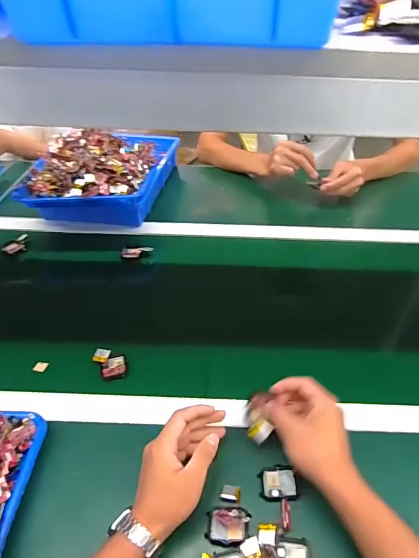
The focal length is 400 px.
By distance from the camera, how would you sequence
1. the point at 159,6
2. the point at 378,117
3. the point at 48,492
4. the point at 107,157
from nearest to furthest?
1. the point at 159,6
2. the point at 48,492
3. the point at 107,157
4. the point at 378,117

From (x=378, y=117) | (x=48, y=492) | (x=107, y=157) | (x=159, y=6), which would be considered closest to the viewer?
(x=159, y=6)

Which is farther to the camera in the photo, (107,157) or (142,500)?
(107,157)

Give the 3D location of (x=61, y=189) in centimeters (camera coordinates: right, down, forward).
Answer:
(-27.0, -16.1, 77.1)

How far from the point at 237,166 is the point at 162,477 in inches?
32.02

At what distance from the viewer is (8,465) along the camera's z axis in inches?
17.92

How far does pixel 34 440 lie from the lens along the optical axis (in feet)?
1.55

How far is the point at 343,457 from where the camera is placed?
0.39 m

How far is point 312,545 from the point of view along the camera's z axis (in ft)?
1.27

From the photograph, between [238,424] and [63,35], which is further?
[238,424]

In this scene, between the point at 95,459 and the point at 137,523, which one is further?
the point at 95,459

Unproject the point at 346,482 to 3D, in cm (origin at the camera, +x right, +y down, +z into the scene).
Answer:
(13.7, 20.5, 37.0)

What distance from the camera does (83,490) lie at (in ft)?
1.58

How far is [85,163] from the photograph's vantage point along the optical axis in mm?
788

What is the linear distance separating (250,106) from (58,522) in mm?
1174

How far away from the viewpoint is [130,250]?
79.2 cm

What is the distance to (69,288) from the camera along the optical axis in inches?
49.08

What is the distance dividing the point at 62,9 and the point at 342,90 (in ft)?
3.62

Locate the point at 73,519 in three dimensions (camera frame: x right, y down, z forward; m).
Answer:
(-0.161, 0.288, 0.463)

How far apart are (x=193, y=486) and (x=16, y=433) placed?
229 millimetres

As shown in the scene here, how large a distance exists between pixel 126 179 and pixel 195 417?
1.684 feet

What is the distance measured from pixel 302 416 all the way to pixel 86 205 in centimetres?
57.1

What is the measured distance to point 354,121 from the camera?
117.8cm
